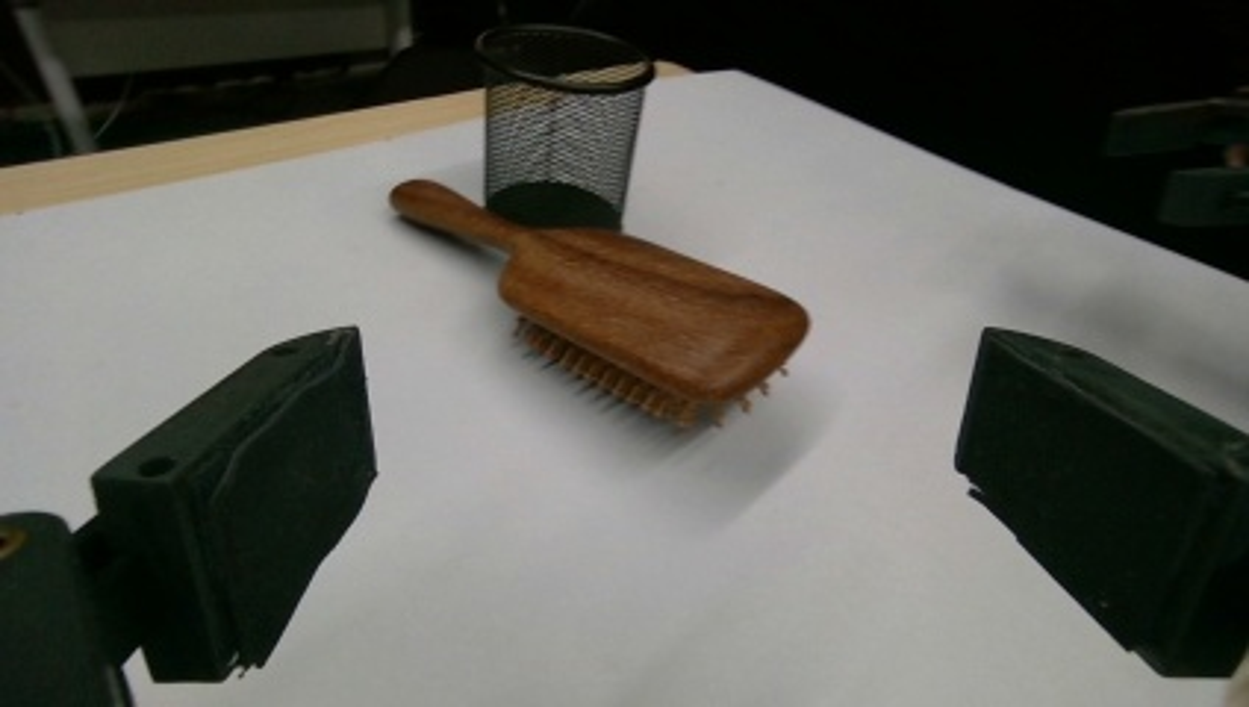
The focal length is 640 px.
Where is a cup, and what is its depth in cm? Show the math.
Location: (567, 57)
Opposite edges: (487, 123), (637, 128)
Span in the image = √((637 − 487)² + (128 − 123)²) = 150 px
Actual span ≈ 7.5 cm
Distance = focal length × actual span ÷ span in the image = 640 × 7.5 ÷ 150 = 32.0 cm
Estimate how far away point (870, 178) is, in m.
0.51
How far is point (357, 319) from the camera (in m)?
0.30
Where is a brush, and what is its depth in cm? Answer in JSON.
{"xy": [661, 328], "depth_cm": 25.2}
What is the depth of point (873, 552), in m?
0.24
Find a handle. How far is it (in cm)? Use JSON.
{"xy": [428, 201], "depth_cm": 33.9}
